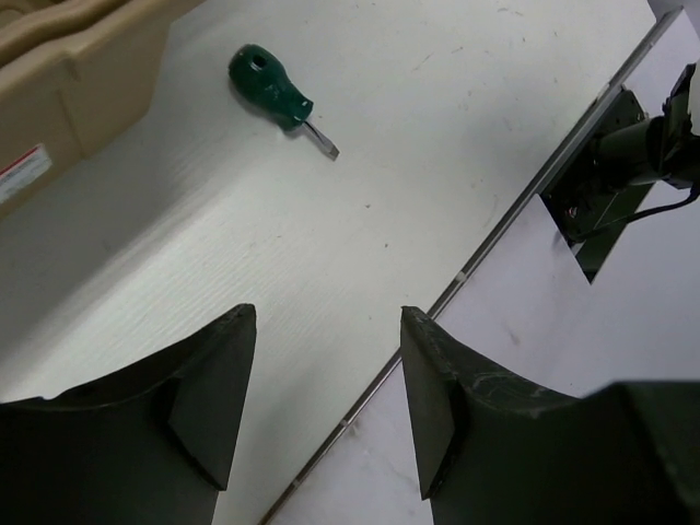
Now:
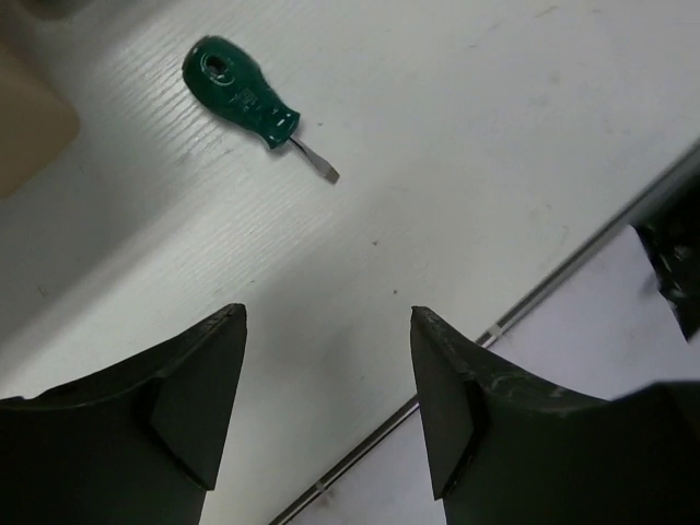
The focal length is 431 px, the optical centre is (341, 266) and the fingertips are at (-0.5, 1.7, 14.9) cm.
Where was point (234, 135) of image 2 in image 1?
[260, 121]
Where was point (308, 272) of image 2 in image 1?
[321, 229]
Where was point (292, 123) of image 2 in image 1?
[308, 108]
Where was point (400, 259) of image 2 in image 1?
[387, 219]
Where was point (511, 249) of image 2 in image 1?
[462, 212]
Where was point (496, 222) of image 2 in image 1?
[449, 191]
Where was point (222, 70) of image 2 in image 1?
[262, 65]
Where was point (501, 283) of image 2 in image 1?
[460, 238]
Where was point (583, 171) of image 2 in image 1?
[500, 156]
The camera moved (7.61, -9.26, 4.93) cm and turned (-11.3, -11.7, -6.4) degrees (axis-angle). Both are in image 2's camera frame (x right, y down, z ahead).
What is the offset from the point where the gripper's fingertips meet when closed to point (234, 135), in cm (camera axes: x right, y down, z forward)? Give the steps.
In image 1: (260, 121)
Lens distortion: small
Corrected for the turn = (260, 121) rotated by (11.3, 11.7, 6.4) degrees = (369, 17)
Disparity in x = 369 - 234 = 135 px
Pixels from centre = 369 - 341 = 28 px
Depth = (focal length * move right - pixels from centre * move ahead) / disparity = (431 * 7.61 - 28 * 4.93) / 135 = (3279.91 - 138.04) / 135 = 3141.87 / 135 = 23.3 cm
Right of the camera = (x - centre x) * depth / focal length = (234 - 341) * 23.3 / 431 = -5.8 cm
Down from the camera = (y - centre y) * depth / focal length = (135 - 266) * 23.3 / 431 = -7.1 cm
From the fingertips = (right, down, depth) - fingertips = (-5.8, -7.1, 23.3) - (-0.5, 1.7, 14.9) = (-5.3, -8.8, 8.4) cm
Would the fingertips close on that exact spot? no
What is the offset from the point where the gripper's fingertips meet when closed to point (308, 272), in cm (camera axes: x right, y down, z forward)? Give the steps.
In image 1: (321, 229)
Lens distortion: small
Corrected for the turn = (321, 229) rotated by (11.3, 11.7, 6.4) degrees = (420, 143)
Disparity in y = 143 - 272 = -129 px
Pixels from centre = 143 - 266 = -123 px
Depth = (focal length * move down - pixels from centre * move ahead) / disparity = (431 * (-9.26) - (-123) * 4.93) / (-129) = (-3991.06 - (-606.39)) / (-129) = -3384.67 / (-129) = 26.2 cm
Right of the camera = (x - centre x) * depth / focal length = (308 - 341) * 26.2 / 431 = -2.0 cm
Down from the camera = (y - centre y) * depth / focal length = (272 - 266) * 26.2 / 431 = 0.4 cm
From the fingertips = (right, down, depth) - fingertips = (-2.0, 0.4, 26.2) - (-0.5, 1.7, 14.9) = (-1.5, -1.3, 11.3) cm
Would the fingertips close on that exact spot? no
